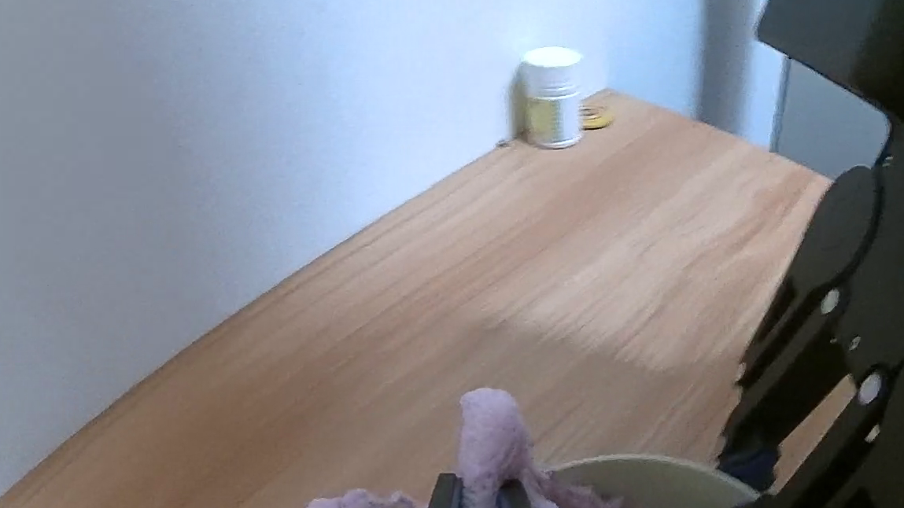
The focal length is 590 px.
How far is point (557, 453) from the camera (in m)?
0.262
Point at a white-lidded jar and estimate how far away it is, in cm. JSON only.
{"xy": [552, 87], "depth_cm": 38.7}
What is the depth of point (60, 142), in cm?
20.8
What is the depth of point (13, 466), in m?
0.260
